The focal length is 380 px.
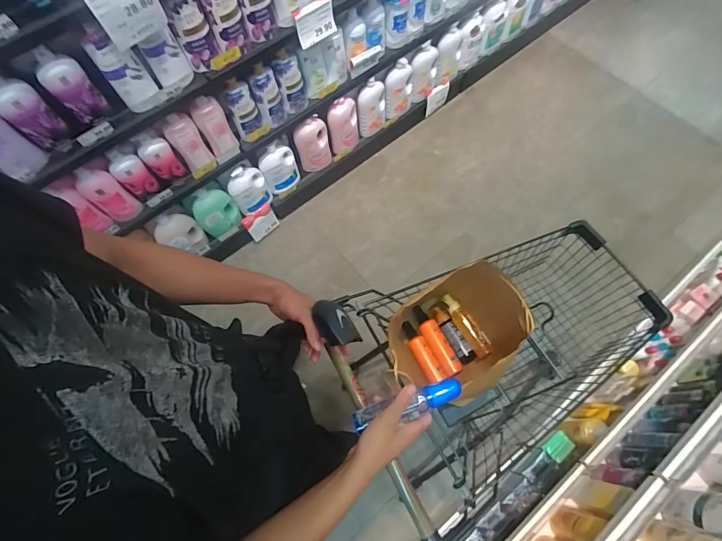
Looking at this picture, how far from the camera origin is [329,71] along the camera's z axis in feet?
4.854

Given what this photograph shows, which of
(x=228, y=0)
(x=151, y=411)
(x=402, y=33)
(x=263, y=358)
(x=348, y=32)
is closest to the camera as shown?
(x=151, y=411)

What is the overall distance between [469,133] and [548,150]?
0.418m

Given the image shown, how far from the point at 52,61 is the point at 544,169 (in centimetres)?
198.0

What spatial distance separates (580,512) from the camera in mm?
869

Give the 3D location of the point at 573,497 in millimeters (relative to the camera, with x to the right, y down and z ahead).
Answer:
(513, 548, 921)

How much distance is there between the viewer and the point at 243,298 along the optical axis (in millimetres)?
648

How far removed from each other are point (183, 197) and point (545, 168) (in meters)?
1.723

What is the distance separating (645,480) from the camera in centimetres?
74.2

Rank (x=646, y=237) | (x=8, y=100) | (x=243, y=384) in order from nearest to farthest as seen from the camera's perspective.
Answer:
1. (x=243, y=384)
2. (x=8, y=100)
3. (x=646, y=237)

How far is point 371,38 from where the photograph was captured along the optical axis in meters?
1.532

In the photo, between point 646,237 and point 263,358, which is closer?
point 263,358

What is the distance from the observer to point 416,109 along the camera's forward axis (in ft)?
6.493

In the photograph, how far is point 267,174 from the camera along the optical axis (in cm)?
164.9

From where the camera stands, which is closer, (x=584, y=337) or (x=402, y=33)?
(x=584, y=337)

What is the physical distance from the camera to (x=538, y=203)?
187.9cm

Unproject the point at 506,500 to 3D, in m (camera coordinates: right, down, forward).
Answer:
(0.407, 0.646, 1.071)

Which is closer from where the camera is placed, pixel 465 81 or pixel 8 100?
pixel 8 100

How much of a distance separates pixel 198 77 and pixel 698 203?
7.326 feet

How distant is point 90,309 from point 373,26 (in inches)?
62.31

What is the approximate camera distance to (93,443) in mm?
252

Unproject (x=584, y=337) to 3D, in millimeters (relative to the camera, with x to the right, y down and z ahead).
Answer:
(655, 196, 1120)

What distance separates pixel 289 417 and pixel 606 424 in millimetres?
1014
